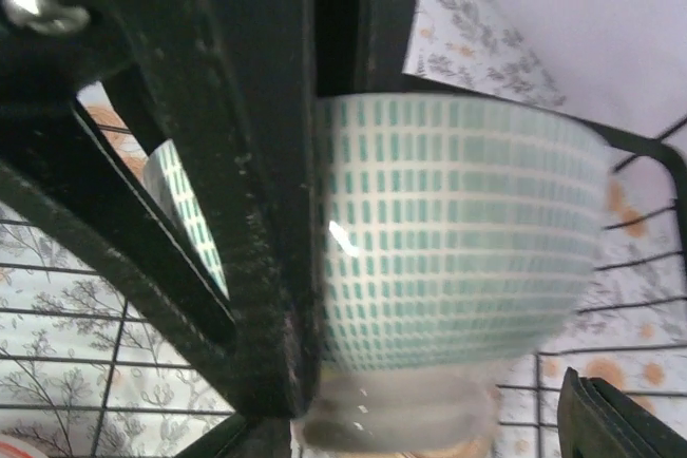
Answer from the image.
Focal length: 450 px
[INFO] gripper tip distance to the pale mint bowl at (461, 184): 2.0 in.
